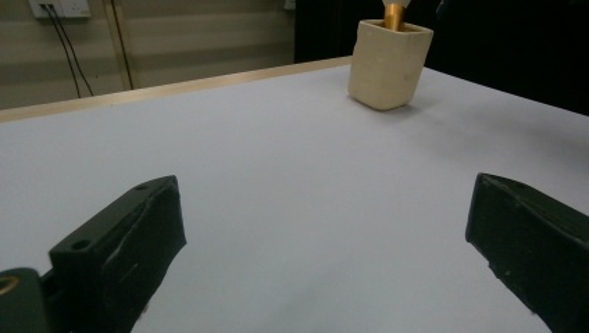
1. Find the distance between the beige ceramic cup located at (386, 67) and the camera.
39.4 centimetres.
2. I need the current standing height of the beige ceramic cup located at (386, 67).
10.7 centimetres.
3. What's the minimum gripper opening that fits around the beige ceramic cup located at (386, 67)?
9.6 centimetres.
